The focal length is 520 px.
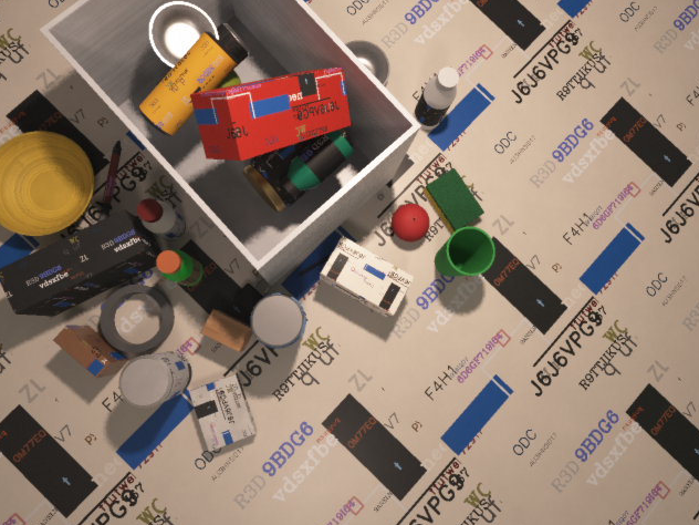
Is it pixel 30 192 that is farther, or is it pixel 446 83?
pixel 30 192

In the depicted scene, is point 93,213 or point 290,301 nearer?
point 290,301

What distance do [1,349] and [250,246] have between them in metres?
0.391

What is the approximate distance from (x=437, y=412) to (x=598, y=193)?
45.1 centimetres

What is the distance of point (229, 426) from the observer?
74.9 cm

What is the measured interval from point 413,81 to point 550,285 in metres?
0.404

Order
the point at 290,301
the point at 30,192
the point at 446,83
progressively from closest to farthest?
the point at 290,301
the point at 446,83
the point at 30,192

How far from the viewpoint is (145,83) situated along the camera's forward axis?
0.825 m

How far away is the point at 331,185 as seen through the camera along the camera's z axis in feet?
2.729

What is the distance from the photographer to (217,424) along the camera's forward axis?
74.8 cm

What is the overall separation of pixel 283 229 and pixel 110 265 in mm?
255

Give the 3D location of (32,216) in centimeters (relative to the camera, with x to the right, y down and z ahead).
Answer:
(-47.7, -6.9, 78.4)

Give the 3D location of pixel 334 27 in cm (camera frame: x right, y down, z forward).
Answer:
(-2.5, -39.3, 87.0)

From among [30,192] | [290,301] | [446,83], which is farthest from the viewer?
[30,192]

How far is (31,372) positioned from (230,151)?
479 mm

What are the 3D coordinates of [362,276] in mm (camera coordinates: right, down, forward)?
(18, 20, 739)

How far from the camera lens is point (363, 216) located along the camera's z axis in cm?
83.2

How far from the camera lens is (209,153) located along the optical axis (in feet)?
1.972

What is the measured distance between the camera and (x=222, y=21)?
2.770ft

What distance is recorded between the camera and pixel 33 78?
32.27 inches

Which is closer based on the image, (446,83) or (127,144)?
(446,83)

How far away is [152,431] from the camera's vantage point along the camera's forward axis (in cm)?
76.6

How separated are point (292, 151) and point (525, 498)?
0.629 m
